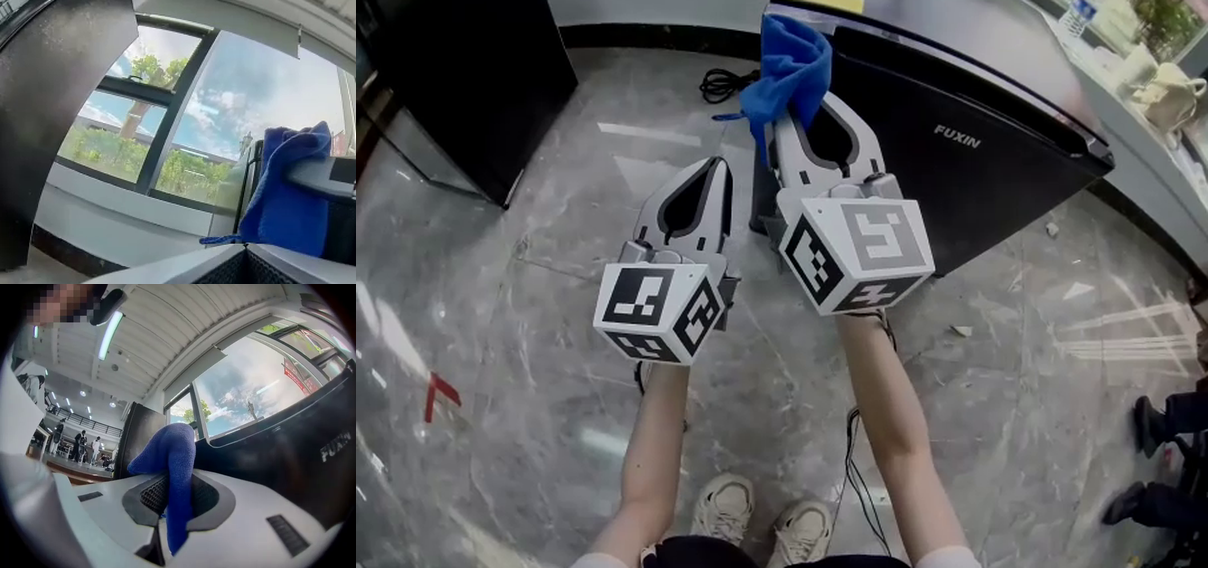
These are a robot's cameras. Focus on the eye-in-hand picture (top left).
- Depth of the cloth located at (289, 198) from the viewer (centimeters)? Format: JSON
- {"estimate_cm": 12.0}
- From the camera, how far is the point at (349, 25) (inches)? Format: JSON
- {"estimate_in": 46.3}
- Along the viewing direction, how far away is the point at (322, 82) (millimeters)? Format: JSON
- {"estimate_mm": 1269}
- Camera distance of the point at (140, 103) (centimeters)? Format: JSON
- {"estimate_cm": 128.2}
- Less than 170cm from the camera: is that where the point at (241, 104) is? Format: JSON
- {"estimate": true}
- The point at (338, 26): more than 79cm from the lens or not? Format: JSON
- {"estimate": true}
